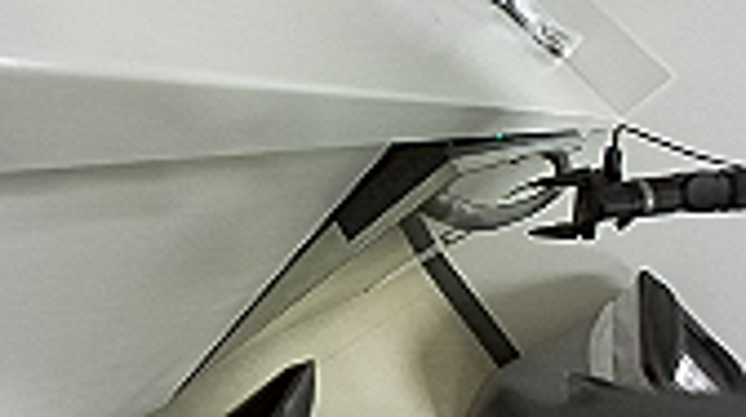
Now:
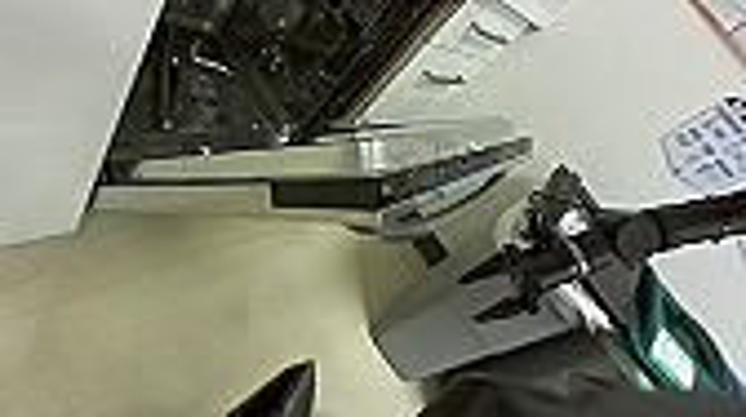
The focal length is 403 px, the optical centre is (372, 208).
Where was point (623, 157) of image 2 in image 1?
hidden
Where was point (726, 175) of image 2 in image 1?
out of view
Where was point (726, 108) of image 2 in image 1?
out of view
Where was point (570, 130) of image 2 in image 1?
hidden
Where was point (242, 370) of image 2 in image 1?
out of view
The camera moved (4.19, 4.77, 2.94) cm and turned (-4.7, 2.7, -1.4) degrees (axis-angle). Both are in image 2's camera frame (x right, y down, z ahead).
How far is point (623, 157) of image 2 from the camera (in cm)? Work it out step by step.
In image 1: hidden, so can't triangulate
Depth ≈ 119.9 cm
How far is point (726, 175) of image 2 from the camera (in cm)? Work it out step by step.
In image 1: out of view, so can't triangulate
Depth ≈ 108.7 cm
